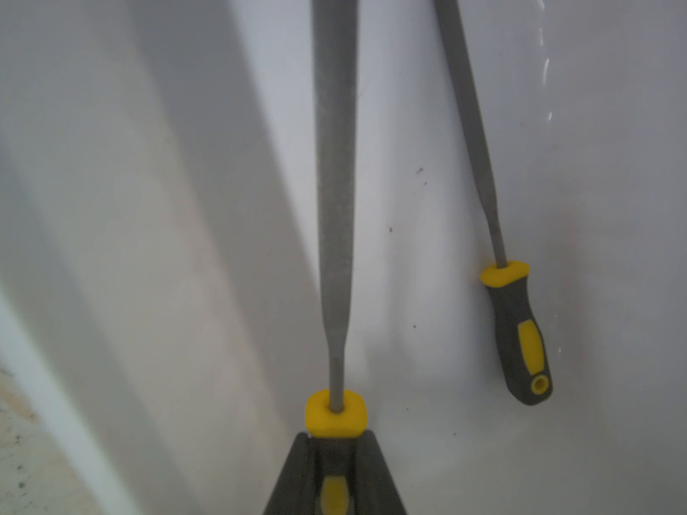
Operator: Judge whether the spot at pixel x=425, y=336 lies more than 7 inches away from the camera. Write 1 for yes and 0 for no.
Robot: 0
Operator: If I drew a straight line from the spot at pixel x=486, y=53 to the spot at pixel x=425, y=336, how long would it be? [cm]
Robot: 9.9 centimetres
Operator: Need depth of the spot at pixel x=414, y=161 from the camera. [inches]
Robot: 4.2 inches
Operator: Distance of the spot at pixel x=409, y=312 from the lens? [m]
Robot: 0.118 metres
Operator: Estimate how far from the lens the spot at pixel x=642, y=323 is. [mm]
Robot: 99 millimetres
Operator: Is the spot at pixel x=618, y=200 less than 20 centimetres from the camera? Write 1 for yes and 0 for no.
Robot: 1
